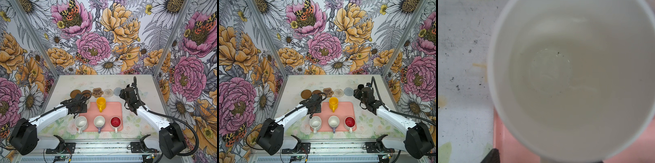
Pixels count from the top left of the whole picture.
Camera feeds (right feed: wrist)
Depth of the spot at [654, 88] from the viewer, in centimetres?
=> Approximately 6.7 cm.
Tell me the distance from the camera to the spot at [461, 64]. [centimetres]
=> Approximately 15.3 cm.
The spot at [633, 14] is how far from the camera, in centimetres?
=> Approximately 6.7 cm.
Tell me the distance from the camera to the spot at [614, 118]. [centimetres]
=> Approximately 7.9 cm.
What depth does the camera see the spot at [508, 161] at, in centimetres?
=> Approximately 16.1 cm.
